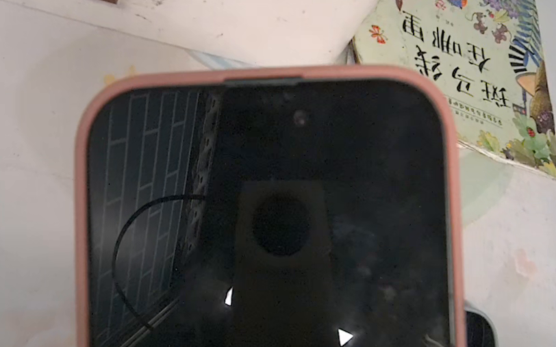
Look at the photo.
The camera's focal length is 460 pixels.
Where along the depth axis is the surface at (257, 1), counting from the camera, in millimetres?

225 mm

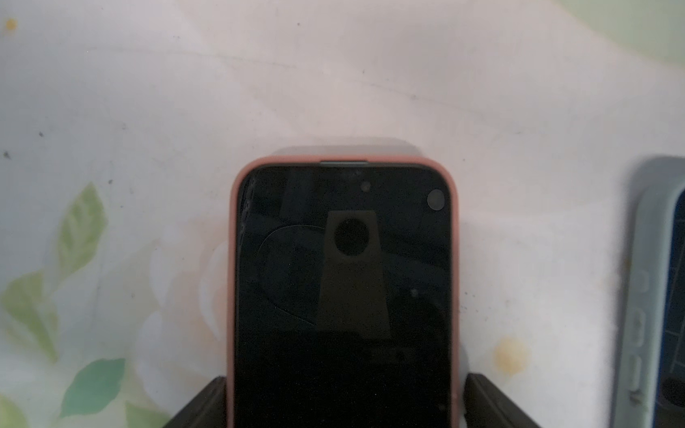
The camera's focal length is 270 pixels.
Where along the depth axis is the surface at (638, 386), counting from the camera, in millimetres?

84 mm

